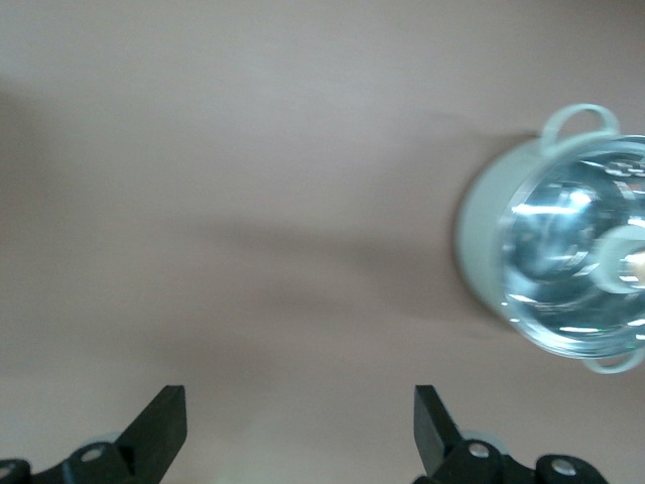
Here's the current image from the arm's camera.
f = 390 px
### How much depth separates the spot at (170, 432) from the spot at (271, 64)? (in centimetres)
roughly 34 centimetres

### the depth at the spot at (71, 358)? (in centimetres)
roughly 57 centimetres

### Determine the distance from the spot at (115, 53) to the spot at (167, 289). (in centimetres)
roughly 31 centimetres

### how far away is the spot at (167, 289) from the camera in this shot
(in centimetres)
roughly 55 centimetres

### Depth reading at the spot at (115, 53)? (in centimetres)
roughly 47 centimetres

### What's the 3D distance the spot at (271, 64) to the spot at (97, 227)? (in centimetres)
roughly 32 centimetres

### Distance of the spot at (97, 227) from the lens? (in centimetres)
roughly 52 centimetres

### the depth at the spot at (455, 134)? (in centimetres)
roughly 50 centimetres

